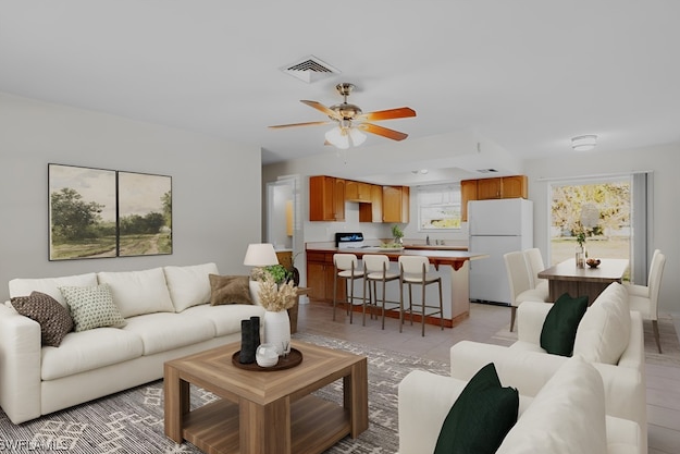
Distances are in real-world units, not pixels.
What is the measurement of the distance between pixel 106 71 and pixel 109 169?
1.37m

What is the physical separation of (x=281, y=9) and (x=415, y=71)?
119 centimetres

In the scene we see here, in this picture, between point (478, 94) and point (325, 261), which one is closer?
point (478, 94)

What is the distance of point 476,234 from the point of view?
21.4 feet

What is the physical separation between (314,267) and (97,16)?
15.5 ft

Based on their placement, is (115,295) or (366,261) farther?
(366,261)

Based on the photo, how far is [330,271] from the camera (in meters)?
6.26

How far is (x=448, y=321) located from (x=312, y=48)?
3611 millimetres

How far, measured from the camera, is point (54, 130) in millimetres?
3677

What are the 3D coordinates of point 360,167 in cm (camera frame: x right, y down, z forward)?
(31, -88, 580)

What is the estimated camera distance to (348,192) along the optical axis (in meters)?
7.06

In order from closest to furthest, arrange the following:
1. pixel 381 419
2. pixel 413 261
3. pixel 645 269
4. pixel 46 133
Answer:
1. pixel 381 419
2. pixel 46 133
3. pixel 413 261
4. pixel 645 269

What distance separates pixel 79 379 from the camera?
8.81ft

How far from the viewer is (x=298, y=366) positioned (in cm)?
234

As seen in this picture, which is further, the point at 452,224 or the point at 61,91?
the point at 452,224

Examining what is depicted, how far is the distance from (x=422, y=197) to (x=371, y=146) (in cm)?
305

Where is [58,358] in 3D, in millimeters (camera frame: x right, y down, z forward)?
(-1832, 856, 2571)

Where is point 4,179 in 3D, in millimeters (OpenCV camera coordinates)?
(-2872, -411, 3386)

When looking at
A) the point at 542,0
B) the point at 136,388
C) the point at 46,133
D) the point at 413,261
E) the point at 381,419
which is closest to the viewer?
the point at 542,0

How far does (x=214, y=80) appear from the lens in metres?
3.11

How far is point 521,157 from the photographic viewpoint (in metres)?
6.42

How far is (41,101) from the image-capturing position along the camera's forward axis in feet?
11.8

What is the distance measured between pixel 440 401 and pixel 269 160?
571cm
